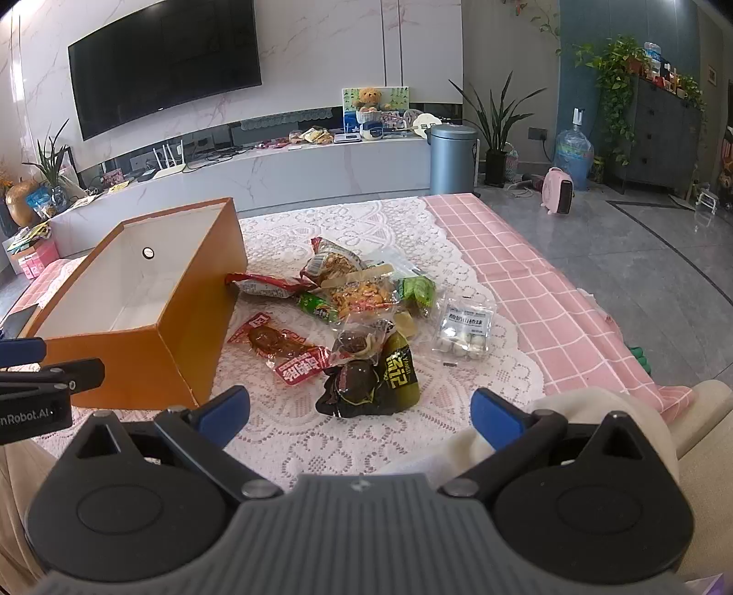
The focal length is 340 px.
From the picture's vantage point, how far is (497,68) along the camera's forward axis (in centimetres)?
166.7

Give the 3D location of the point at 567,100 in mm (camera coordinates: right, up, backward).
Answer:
(1479, 1498, -1790)

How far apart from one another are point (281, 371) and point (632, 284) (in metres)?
1.447

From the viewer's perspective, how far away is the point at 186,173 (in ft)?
5.235

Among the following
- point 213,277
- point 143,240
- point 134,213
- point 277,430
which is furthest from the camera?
point 134,213

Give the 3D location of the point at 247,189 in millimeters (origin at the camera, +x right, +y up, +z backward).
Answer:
(-623, 657, -1729)

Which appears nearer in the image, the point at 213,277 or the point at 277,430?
the point at 277,430

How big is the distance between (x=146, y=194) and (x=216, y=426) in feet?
6.687

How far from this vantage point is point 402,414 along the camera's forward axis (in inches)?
12.18

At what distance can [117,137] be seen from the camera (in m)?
1.549

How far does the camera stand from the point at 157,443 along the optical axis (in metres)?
0.077

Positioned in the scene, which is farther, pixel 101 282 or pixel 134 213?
pixel 134 213

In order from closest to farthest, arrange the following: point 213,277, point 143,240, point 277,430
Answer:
1. point 277,430
2. point 213,277
3. point 143,240

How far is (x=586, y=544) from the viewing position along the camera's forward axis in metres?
0.037

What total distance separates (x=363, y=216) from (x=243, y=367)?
15.93 inches

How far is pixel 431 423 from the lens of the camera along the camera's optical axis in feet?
0.984

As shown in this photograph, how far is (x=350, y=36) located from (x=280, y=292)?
72.63 inches

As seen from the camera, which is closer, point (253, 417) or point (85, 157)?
point (253, 417)

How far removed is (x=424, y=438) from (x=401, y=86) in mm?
2020

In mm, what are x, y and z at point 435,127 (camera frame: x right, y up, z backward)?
(387, 955, -1590)

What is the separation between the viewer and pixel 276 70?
1541 mm

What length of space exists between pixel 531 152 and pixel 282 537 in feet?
8.624

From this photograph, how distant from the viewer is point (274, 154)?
1640 millimetres
